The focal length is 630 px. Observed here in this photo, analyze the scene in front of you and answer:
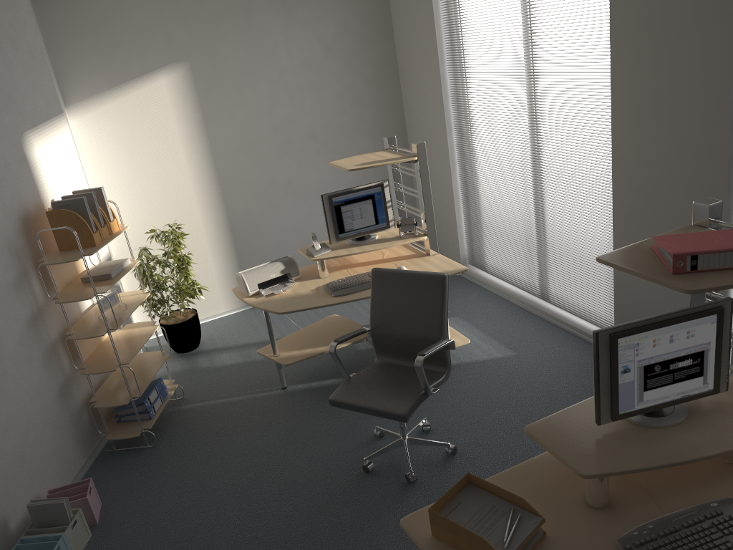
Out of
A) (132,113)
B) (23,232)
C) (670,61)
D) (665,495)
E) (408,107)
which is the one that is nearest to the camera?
(665,495)

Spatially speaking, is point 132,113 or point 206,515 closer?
point 206,515

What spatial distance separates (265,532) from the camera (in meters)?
3.35

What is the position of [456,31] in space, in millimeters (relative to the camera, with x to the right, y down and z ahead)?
(759, -2059, 5361)

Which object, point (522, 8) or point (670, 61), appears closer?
point (670, 61)

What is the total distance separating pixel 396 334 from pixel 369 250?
1.03 m

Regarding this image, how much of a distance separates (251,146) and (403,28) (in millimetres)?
1774

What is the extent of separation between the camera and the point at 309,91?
232 inches

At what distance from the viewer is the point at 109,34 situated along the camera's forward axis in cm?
510

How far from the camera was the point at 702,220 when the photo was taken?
2403mm

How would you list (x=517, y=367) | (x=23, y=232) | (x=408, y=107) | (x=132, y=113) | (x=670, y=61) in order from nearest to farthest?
(x=670, y=61)
(x=23, y=232)
(x=517, y=367)
(x=132, y=113)
(x=408, y=107)

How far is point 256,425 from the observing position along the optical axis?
4.30 meters

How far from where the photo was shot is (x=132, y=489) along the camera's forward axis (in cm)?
386

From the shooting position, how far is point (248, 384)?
190 inches

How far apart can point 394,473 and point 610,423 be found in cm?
160

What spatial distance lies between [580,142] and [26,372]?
12.3 ft

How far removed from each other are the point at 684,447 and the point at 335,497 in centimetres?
196

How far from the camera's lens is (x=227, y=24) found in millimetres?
5442

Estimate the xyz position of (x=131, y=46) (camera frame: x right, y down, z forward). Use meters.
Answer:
(-1.92, -1.87, 5.19)

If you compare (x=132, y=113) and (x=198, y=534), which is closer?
(x=198, y=534)

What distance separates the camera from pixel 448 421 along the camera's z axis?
13.1 ft

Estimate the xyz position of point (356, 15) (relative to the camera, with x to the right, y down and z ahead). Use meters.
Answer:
(-0.10, -2.40, 5.86)

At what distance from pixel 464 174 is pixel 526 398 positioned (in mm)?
2388
